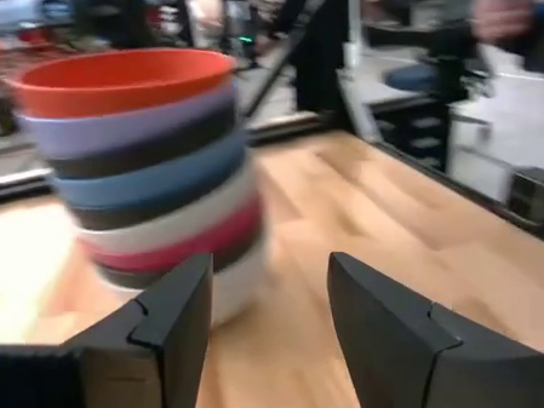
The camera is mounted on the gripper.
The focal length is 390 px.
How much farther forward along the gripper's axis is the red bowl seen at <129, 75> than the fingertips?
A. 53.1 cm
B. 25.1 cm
B. 25.1 cm
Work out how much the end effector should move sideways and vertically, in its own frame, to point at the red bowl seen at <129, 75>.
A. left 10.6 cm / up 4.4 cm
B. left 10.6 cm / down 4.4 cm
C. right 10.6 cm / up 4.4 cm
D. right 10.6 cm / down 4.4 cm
A. left 10.6 cm / up 4.4 cm
